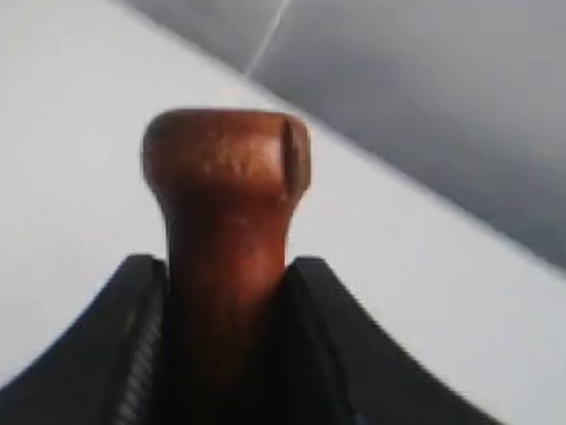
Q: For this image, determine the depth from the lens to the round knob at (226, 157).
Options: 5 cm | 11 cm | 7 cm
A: 11 cm
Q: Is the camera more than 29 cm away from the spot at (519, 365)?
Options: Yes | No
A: Yes
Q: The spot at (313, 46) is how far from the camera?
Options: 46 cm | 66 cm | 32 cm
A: 66 cm
